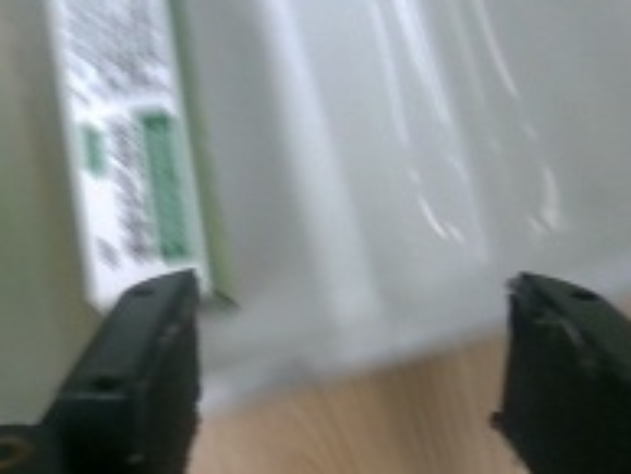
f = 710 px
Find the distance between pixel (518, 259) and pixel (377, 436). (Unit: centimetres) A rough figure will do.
Measured in 3D, the distance from pixel (518, 259) to pixel (377, 436) is 8 cm.
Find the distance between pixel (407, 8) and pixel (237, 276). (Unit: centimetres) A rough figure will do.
Measured in 3D, the distance from pixel (407, 8) to pixel (237, 276) is 12 cm.
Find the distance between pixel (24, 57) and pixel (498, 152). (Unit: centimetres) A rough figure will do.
Measured in 3D, the distance from pixel (24, 57) to pixel (498, 152) is 18 cm.
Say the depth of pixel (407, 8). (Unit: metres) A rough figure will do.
The range from the camera to pixel (407, 8) is 0.28 m.
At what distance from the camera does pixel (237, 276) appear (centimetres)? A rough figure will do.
Seen from the camera, pixel (237, 276) lies at a depth of 26 cm.
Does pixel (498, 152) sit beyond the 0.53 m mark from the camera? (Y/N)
N
